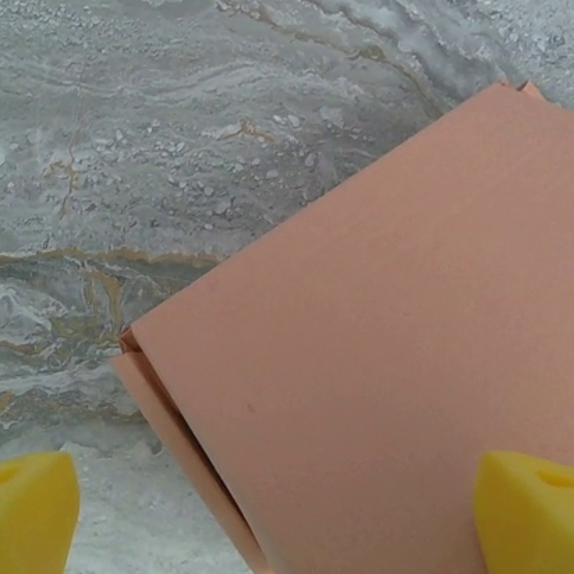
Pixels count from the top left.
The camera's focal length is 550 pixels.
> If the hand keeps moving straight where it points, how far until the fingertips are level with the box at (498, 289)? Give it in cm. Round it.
about 5 cm
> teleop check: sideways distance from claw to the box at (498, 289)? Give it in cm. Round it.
5 cm right
